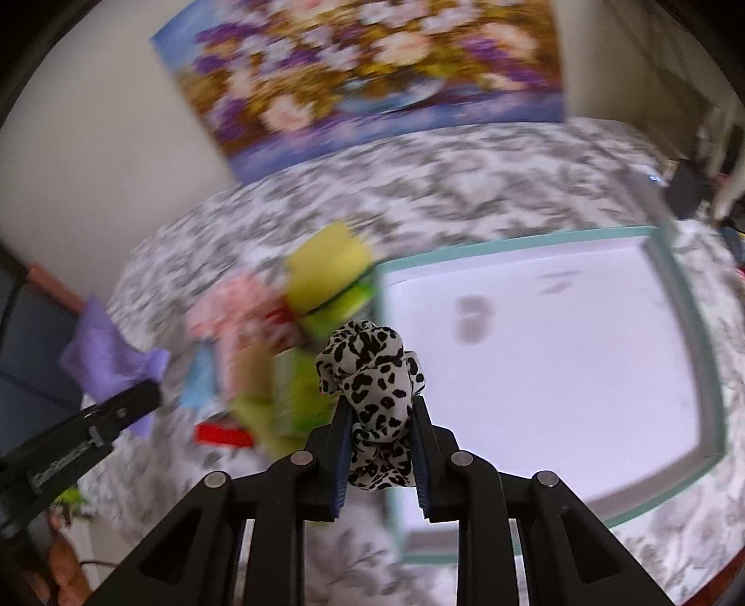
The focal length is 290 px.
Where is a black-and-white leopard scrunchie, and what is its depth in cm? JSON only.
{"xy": [363, 362], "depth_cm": 11.6}
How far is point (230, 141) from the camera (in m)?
0.38
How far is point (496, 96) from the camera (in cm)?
29.9
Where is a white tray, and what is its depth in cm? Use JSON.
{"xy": [565, 350], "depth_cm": 19.3}
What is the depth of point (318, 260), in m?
0.23
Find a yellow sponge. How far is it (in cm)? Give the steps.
Pixel: (335, 257)
Edges: (286, 295), (358, 239)
Apparent size = √((358 - 286)² + (295 - 239)²) = 91 px
Real size ≈ 7.4 cm
Distance from the camera = focal length · real size / apparent size = 290 · 7.4 / 91 = 23.6 cm
